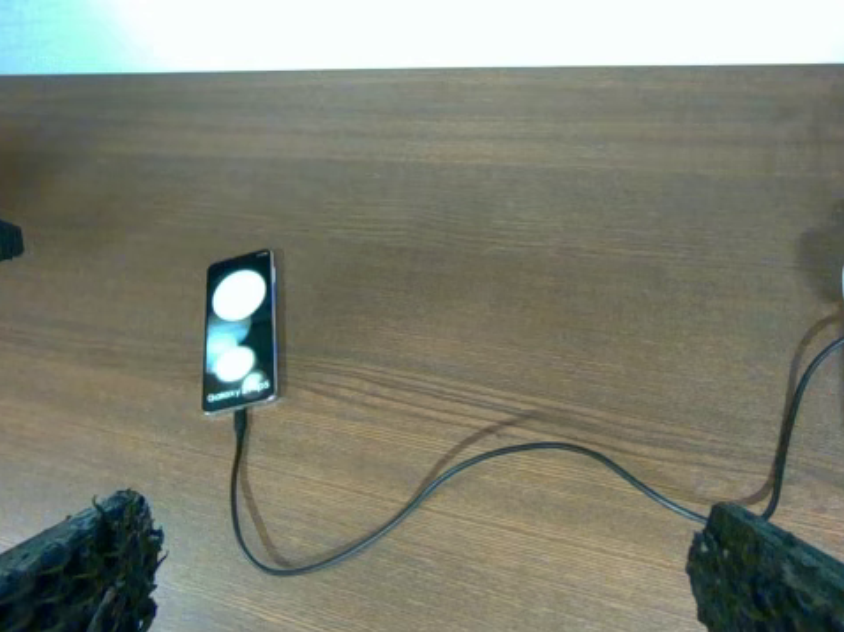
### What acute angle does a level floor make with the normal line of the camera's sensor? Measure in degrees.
58

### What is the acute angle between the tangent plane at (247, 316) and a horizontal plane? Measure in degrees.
2

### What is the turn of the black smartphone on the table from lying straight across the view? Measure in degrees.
82

